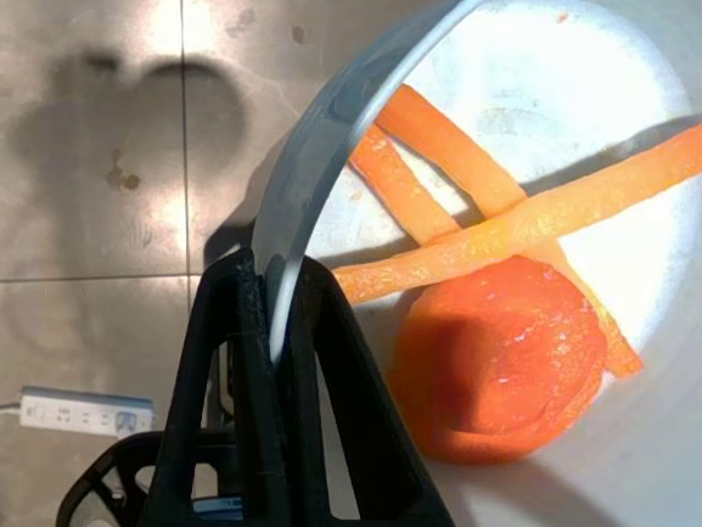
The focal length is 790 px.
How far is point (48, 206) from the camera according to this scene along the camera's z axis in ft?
3.736

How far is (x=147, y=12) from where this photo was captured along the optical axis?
3.630 ft

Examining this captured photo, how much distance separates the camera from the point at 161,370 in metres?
1.234

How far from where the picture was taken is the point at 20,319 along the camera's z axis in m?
1.171

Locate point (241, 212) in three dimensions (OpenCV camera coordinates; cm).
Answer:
(-17.0, -7.7, 120.6)

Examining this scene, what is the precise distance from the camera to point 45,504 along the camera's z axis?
126.4 centimetres

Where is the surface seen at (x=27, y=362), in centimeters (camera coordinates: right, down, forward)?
(-51.6, 15.6, 119.0)

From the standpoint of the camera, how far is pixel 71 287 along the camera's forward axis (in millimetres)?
1178

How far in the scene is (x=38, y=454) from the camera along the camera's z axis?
1.237 meters

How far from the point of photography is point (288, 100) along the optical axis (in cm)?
118.4

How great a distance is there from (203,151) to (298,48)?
0.659 ft

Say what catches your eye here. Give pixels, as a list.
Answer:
- orange carrot round (500, 354)
